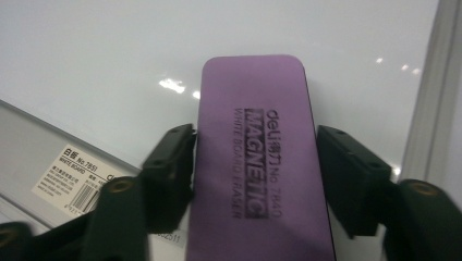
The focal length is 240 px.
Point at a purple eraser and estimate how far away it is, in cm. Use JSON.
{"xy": [258, 220], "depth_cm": 7.8}
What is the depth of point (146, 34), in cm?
17.7
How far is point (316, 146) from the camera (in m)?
0.087
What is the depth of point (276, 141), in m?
0.088
